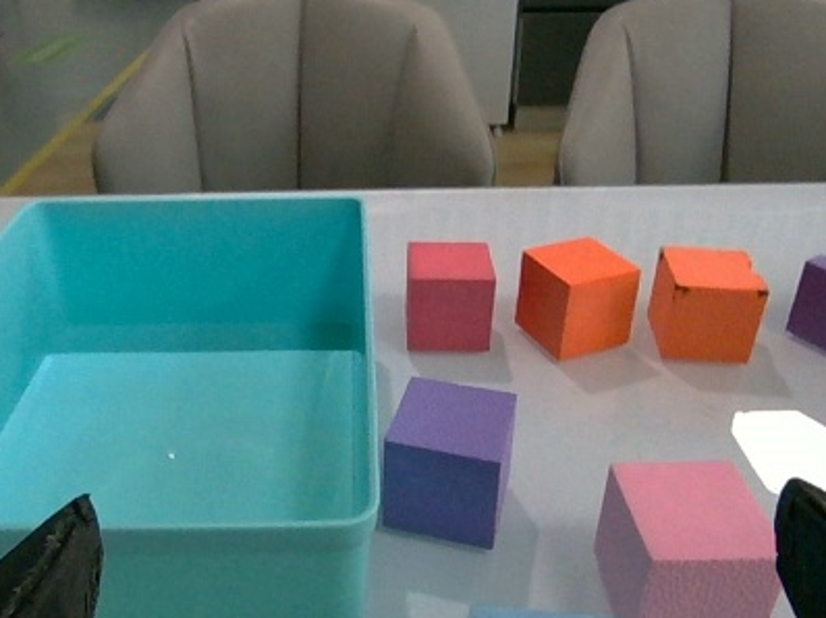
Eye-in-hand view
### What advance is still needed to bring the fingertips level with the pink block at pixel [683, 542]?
~17.5 cm

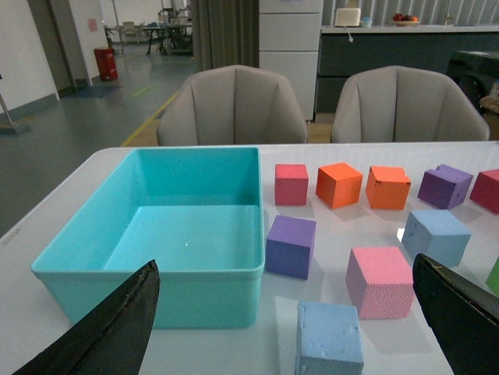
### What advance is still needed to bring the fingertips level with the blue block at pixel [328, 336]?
~10.5 cm

